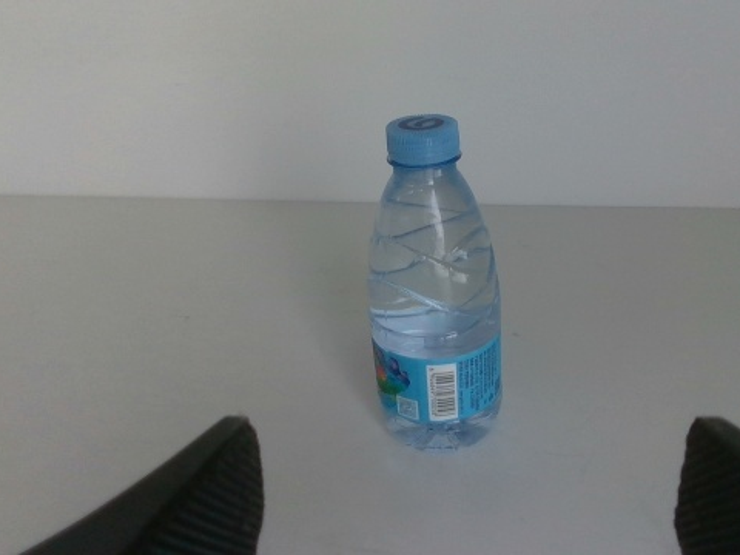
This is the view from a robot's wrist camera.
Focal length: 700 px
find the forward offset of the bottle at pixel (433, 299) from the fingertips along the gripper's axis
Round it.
Approximately 20 cm
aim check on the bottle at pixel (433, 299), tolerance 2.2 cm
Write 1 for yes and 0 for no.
0
